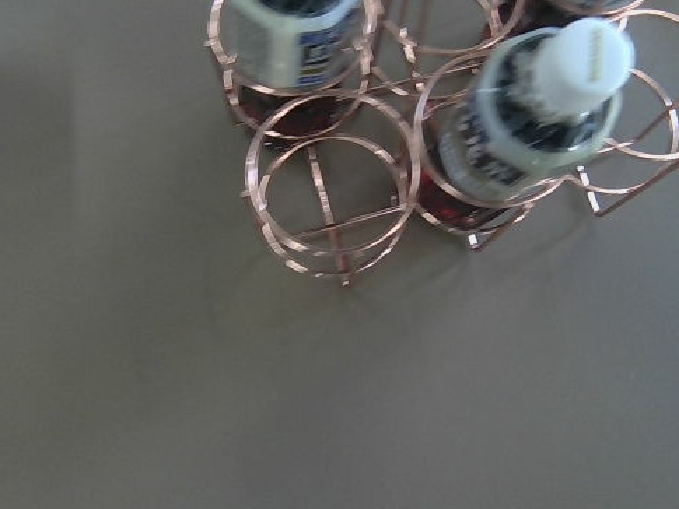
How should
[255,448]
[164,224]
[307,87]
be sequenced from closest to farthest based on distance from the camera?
[307,87] < [255,448] < [164,224]

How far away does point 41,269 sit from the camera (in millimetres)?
456

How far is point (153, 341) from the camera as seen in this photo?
1.449 feet

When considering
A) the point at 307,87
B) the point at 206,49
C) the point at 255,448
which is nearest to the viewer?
the point at 307,87

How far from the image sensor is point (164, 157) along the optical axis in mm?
474

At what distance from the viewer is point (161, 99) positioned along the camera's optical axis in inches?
19.11

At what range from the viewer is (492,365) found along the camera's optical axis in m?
0.433

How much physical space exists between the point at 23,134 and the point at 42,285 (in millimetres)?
117

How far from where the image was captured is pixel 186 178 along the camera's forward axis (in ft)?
1.541

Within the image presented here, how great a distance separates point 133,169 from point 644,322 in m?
0.372

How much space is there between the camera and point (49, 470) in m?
0.423

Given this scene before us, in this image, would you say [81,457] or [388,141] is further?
[388,141]

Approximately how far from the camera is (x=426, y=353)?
1.429ft

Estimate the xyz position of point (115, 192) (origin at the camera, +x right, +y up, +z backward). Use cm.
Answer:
(-16.0, 4.5, -46.9)

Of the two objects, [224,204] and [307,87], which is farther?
[224,204]

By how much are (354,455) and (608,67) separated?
0.907 ft

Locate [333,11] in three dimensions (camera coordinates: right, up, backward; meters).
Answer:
(-0.003, 0.122, -0.324)

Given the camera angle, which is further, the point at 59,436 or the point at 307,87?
the point at 59,436

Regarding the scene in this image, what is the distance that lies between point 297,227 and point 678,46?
32.2 cm

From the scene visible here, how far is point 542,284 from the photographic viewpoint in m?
0.445

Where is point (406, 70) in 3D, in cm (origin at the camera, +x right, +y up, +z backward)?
(5.1, 13.9, -48.7)

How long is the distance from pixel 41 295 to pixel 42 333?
0.086 ft

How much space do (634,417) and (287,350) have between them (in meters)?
0.231
